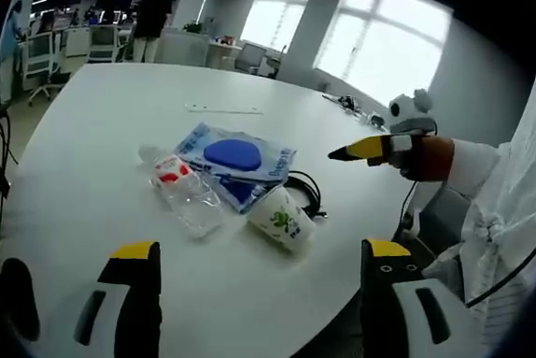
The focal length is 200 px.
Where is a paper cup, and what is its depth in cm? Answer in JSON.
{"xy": [276, 214], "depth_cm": 25.5}
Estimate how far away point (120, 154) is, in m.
0.30
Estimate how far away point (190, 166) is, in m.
0.33
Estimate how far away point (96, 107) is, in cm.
37.9
